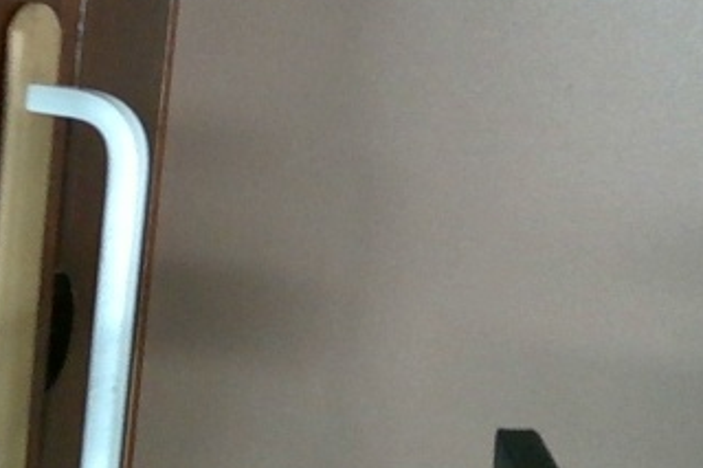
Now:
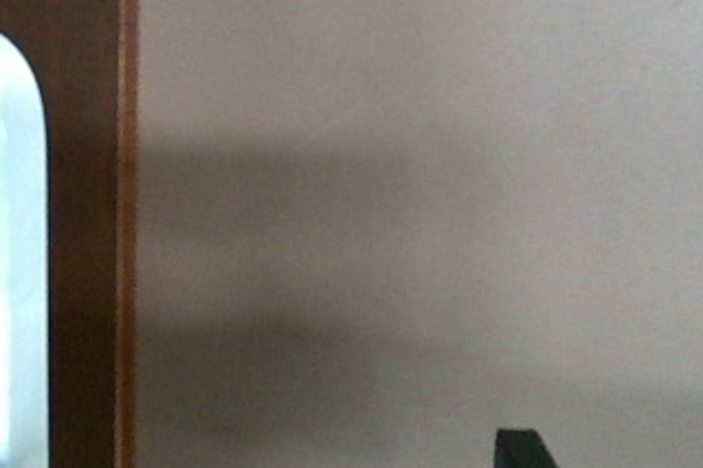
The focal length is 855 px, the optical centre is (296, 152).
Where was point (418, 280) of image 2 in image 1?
[361, 254]
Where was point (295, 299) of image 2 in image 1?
[270, 263]
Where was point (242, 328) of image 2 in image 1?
[228, 281]
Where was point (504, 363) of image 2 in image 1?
[414, 315]
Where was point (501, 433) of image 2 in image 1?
on the gripper
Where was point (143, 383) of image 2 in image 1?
[147, 318]
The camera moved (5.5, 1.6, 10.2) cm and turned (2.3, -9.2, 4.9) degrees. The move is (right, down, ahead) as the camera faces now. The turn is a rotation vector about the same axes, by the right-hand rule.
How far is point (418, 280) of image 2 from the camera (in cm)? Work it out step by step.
Same point in image 1: (361, 254)
Lens distortion: small
Corrected for the turn = (361, 254) rotated by (-2.3, 9.2, -4.9) degrees = (513, 280)
Disparity in x = 513 - 418 = 95 px
Pixels from centre = 513 - 296 = 217 px
Depth = (focal length * move right - pixels from centre * move ahead) / disparity = (855 * 5.5 - 217 * 10.2) / 95 = (4702.5 - 2213.4) / 95 = 2489.1 / 95 = 26.2 cm
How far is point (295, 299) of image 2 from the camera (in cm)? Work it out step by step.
Same point in image 1: (270, 263)
Lens distortion: small
Corrected for the turn = (270, 263) rotated by (-2.3, 9.2, -4.9) degrees = (419, 295)
Disparity in x = 419 - 295 = 124 px
Pixels from centre = 419 - 296 = 123 px
Depth = (focal length * move right - pixels from centre * move ahead) / disparity = (855 * 5.5 - 123 * 10.2) / 124 = (4702.5 - 1254.6) / 124 = 3447.9 / 124 = 27.8 cm
